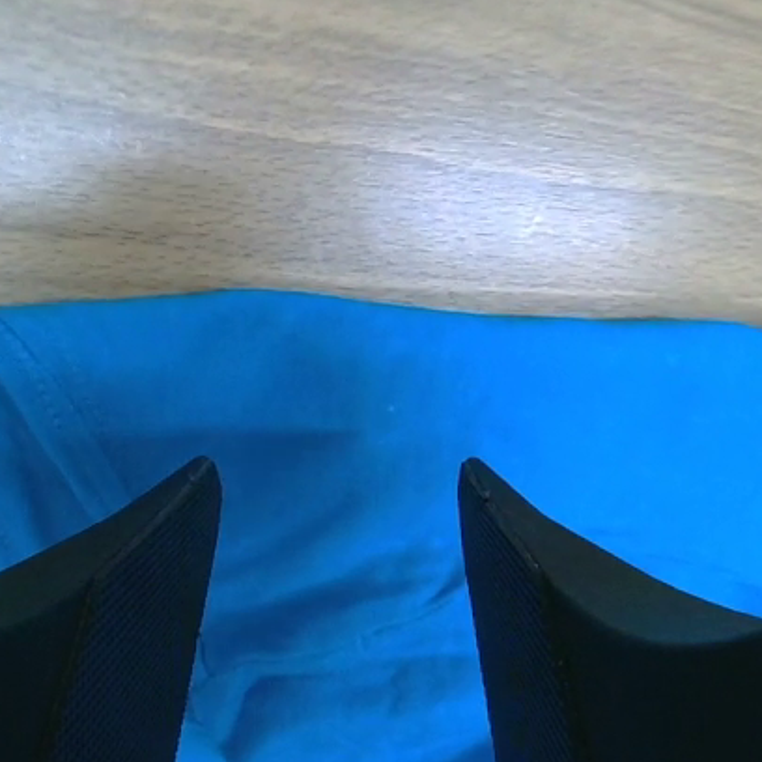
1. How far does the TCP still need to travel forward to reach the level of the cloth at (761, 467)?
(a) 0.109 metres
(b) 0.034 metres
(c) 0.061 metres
(b) 0.034 metres
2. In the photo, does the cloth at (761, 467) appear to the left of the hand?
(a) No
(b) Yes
(a) No
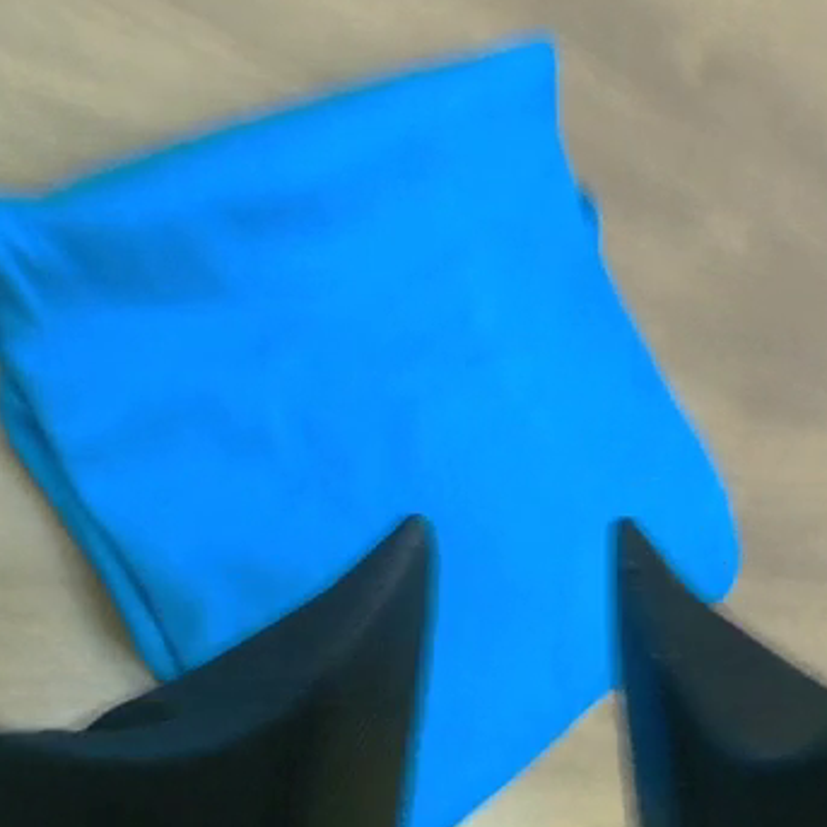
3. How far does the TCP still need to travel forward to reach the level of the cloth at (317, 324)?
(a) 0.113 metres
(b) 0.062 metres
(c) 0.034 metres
(a) 0.113 metres
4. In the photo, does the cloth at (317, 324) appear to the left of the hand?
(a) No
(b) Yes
(b) Yes
